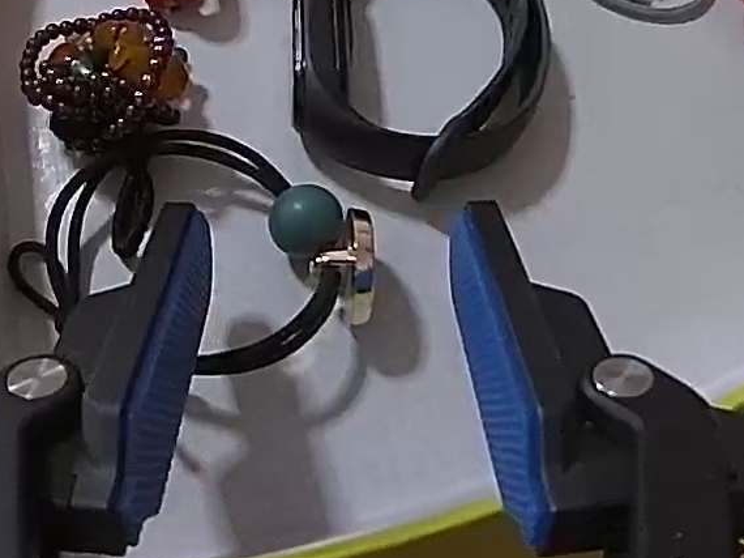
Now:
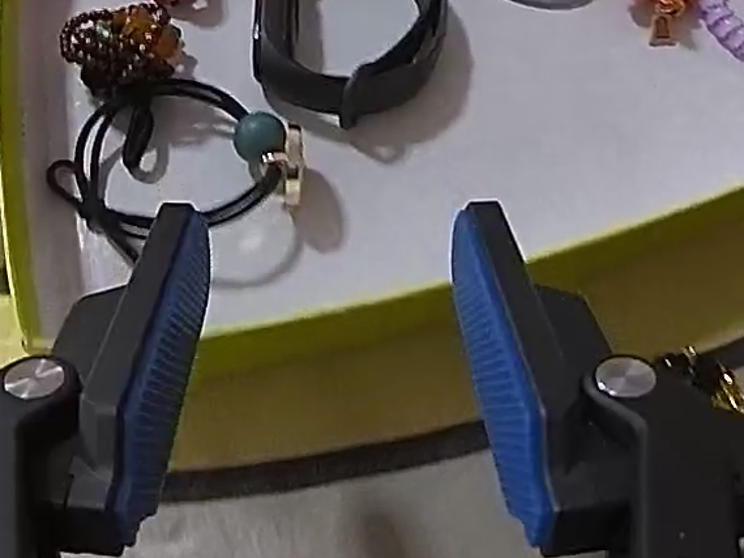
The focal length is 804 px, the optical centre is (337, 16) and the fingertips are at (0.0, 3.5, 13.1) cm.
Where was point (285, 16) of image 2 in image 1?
[335, 36]
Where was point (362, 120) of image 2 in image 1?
[442, 187]
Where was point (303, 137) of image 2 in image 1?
[373, 230]
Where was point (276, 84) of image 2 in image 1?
[323, 137]
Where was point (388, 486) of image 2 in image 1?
out of view
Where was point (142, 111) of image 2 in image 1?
[139, 175]
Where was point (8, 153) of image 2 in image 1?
out of view
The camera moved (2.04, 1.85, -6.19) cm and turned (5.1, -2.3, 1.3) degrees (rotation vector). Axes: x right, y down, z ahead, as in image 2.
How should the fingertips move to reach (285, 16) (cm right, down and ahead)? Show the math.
Match in image 1: (335, 36)
Lens distortion: small
Corrected for the turn = (335, 36) rotated by (-5.1, 2.3, -1.3) degrees = (369, 108)
Shift in y = 108 − 16 = 92 px
Pixels from centre = 108 − 16 = 92 px
Depth = (focal length × move down − pixels from centre × move ahead) ÷ shift = (804 × 1.85 − 92 × (-6.19)) ÷ 92 = (1487.4 − (-569.48)) ÷ 92 = 2056.88 ÷ 92 = 22.4 cm
Right of the camera = (x − centre x) × depth ÷ focal length = (285 − 337) × 22.4 ÷ 804 = -1.4 cm
Down from the camera = (y − centre y) × depth ÷ focal length = (16 − 16) × 22.4 ÷ 804 = 0.0 cm
From the fingertips = (right, down, depth) − fingertips = (-1.4, 0.0, 22.4) − (0.0, 3.5, 13.1) = (-1.4, -3.5, 9.3) cm
Between the fingers? no
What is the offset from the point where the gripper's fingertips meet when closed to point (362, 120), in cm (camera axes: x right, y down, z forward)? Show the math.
Match in image 1: (442, 187)
Lens distortion: small
Corrected for the turn = (442, 187) rotated by (-5.1, 2.3, -1.3) degrees = (483, 262)
Shift in y = 262 − 120 = 142 px
Pixels from centre = 262 − 16 = 246 px
Depth = (focal length × move down − pixels from centre × move ahead) ÷ shift = (804 × 1.85 − 246 × (-6.19)) ÷ 142 = (1487.4 − (-1522.74)) ÷ 142 = 3010.14 ÷ 142 = 21.2 cm
Right of the camera = (x − centre x) × depth ÷ focal length = (362 − 337) × 21.2 ÷ 804 = 0.7 cm
Down from the camera = (y − centre y) × depth ÷ focal length = (120 − 16) × 21.2 ÷ 804 = 2.7 cm
From the fingertips = (right, down, depth) − fingertips = (0.7, 2.7, 21.2) − (0.0, 3.5, 13.1) = (0.7, -0.8, 8.1) cm
Between the fingers? no
